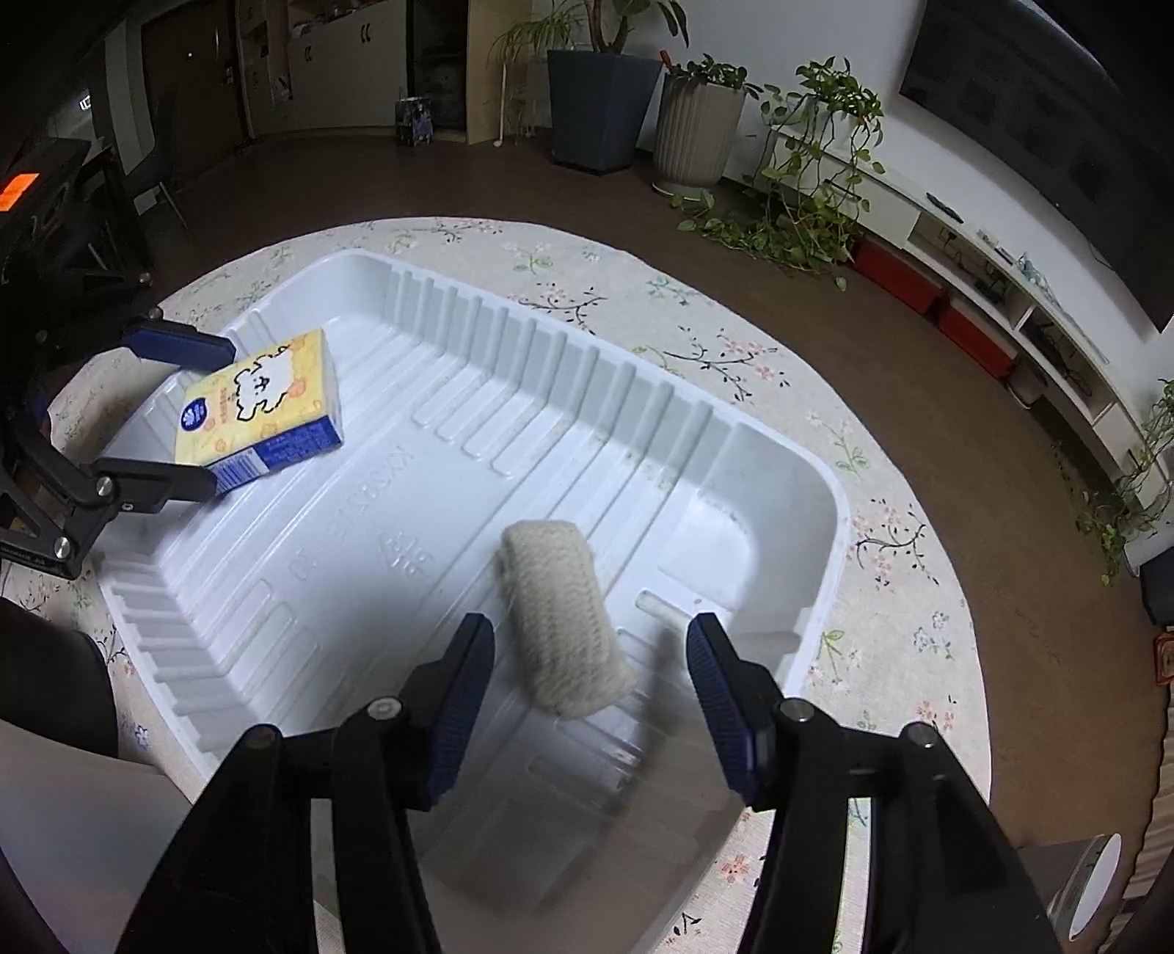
Once the picture is given a quarter turn to the left, is the cream knitted roll positioned lower or higher than the tissue pack? -> higher
If the image were displayed upside down on a monitor, which of the cream knitted roll or the tissue pack would a viewer see further down the screen? -> the tissue pack
To make the cream knitted roll bump the tissue pack by a sideways shove, should the shove go rightward or leftward, as the camera sees it? -> leftward
